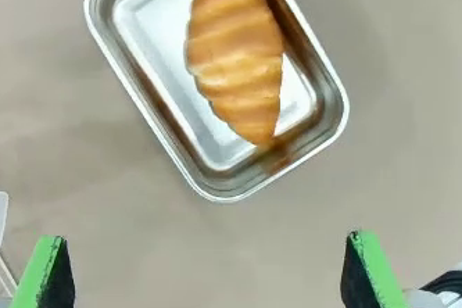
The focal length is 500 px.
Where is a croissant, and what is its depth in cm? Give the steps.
Position in the image: (236, 42)
Opposite edges: (186, 43), (281, 49)
Apparent span = √((281 − 186)² + (49 − 43)²) = 95 px
Real span ≈ 6.9 cm
Depth = focal length × real span ÷ apparent span = 500 × 6.9 ÷ 95 = 36.3 cm
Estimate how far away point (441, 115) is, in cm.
39.9
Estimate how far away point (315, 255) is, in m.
0.412
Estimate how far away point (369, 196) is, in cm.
40.7
